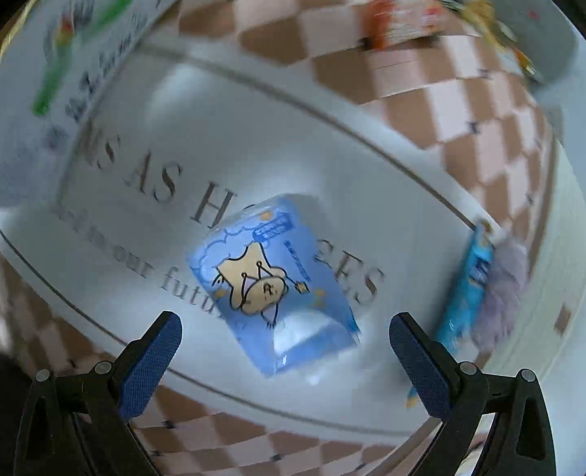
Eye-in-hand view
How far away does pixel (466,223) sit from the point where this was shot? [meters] Roughly 0.177 meters.
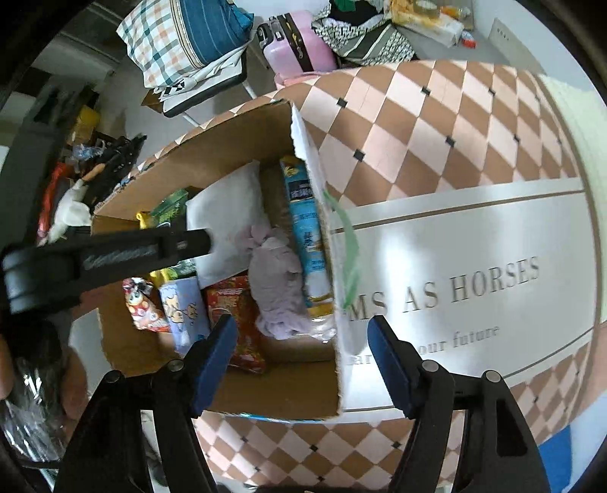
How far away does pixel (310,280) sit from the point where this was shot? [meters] Roughly 0.221 meters.
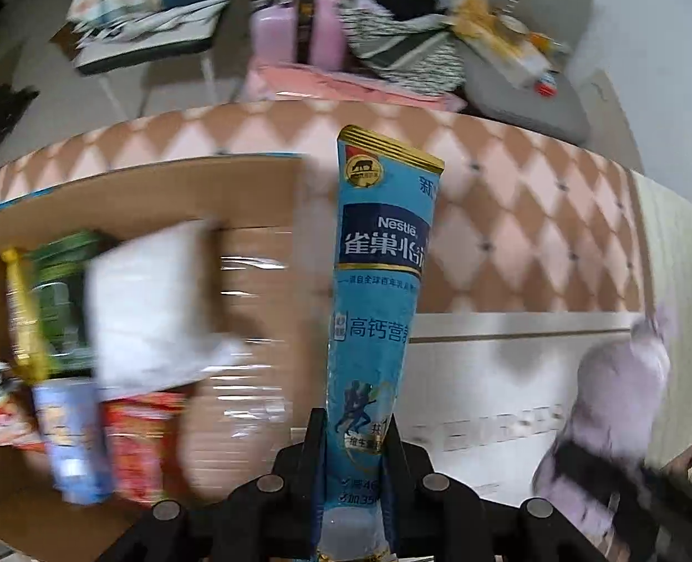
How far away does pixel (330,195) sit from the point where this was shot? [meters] Roughly 0.285 meters.
